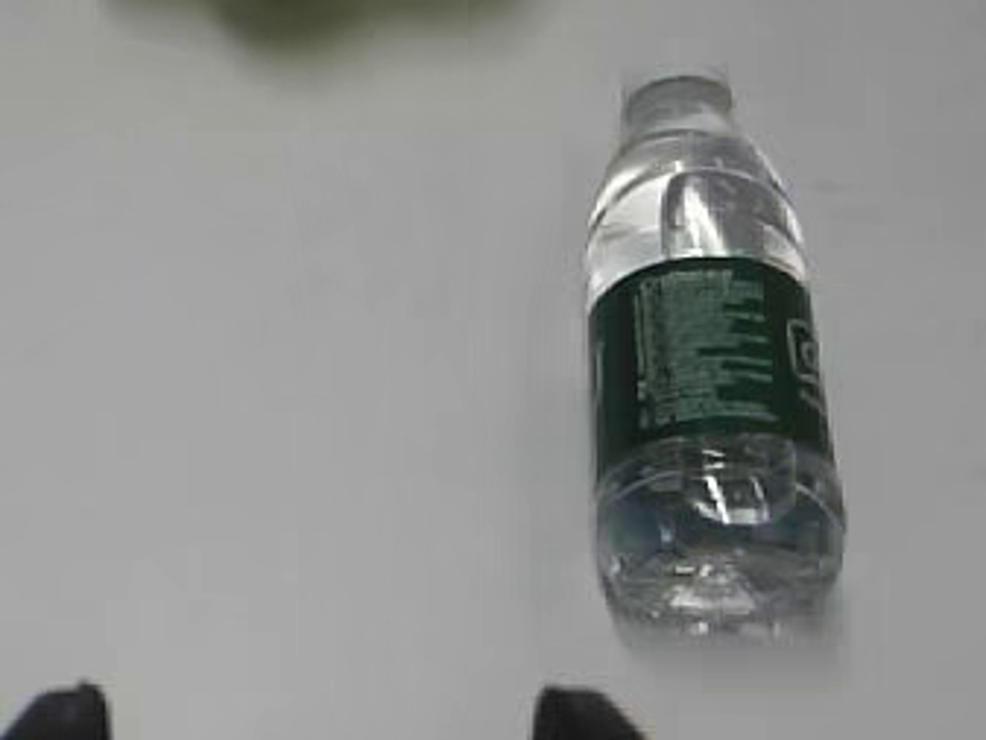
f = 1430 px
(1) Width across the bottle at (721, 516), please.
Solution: 5.5 cm
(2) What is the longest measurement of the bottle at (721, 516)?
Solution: 16.1 cm
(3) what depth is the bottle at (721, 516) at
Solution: 34.3 cm
